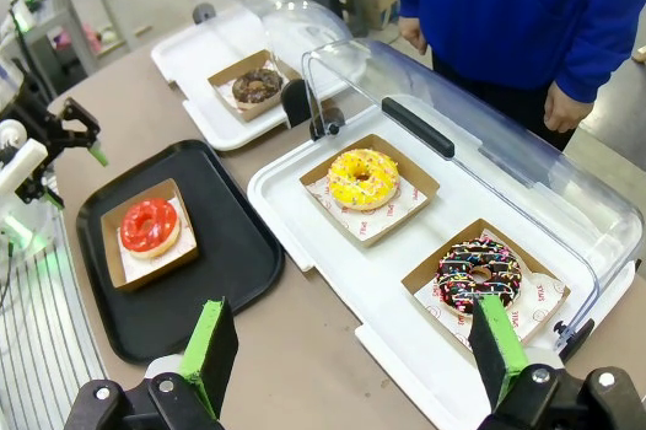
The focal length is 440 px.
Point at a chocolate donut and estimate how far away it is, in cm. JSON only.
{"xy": [262, 84], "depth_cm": 75.8}
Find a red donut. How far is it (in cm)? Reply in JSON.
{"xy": [150, 222], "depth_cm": 56.0}
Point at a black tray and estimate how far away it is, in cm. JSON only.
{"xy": [150, 321], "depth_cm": 49.9}
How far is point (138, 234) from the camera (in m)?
0.549
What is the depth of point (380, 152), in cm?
60.9
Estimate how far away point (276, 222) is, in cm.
56.1
